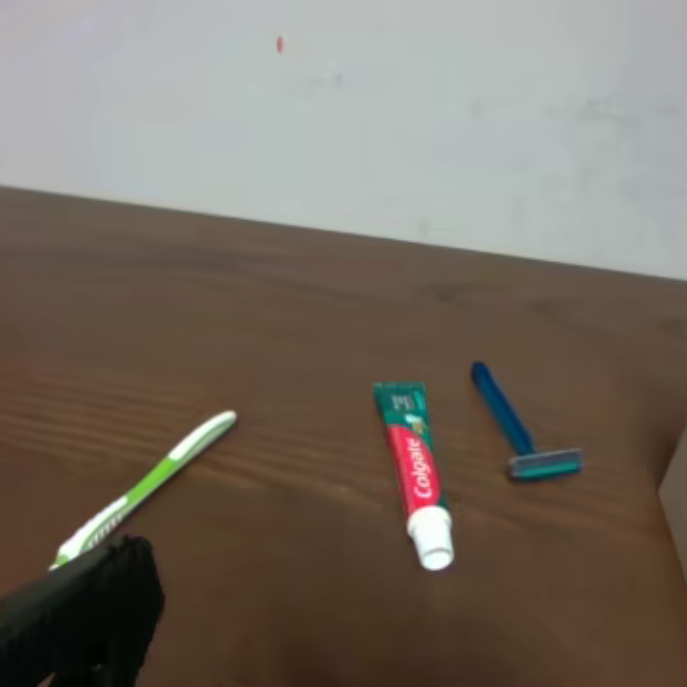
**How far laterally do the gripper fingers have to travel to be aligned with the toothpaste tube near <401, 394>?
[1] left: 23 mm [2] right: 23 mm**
1

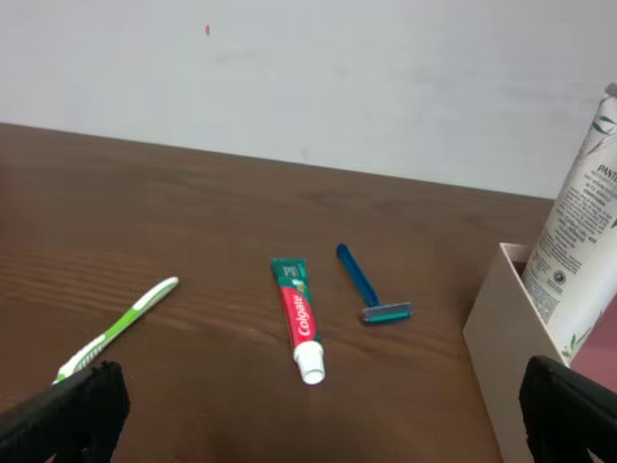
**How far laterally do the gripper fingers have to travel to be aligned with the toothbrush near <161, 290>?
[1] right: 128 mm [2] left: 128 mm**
2

